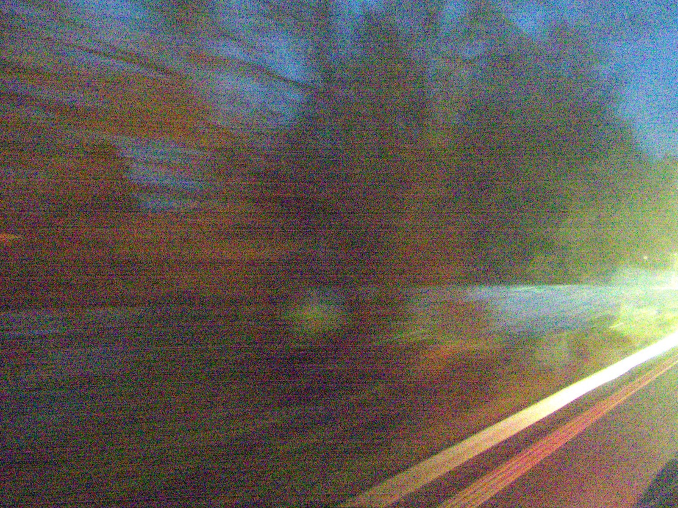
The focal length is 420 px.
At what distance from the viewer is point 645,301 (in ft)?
43.0

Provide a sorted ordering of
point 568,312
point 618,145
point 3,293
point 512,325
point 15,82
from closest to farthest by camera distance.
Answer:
point 15,82 < point 3,293 < point 512,325 < point 568,312 < point 618,145

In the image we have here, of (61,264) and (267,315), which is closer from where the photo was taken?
(61,264)

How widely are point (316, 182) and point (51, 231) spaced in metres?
4.00

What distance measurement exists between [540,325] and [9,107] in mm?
10433

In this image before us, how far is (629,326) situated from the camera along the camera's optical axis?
24.9 feet

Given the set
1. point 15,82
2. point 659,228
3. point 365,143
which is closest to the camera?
point 15,82

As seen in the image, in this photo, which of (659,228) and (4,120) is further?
(659,228)

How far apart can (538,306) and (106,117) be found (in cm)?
1370

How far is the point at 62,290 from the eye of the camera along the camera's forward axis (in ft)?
8.24

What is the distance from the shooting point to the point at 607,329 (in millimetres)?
7715

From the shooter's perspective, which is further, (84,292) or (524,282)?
(524,282)

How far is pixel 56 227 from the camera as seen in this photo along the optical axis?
8.65ft

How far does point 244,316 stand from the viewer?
804 cm

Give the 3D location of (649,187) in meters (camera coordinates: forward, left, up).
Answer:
(48.46, -36.37, 7.52)

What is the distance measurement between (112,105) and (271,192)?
11.6 feet

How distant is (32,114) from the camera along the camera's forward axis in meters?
2.35

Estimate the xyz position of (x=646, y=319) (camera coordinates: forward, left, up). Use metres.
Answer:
(8.76, -6.48, -1.33)

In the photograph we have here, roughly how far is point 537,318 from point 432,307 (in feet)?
20.9

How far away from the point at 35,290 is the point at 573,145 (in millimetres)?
28106

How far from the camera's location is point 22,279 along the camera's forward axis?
7.55 ft

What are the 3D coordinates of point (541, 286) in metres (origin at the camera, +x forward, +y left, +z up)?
(19.83, -9.65, -1.49)

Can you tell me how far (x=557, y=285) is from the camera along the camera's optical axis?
1957 centimetres
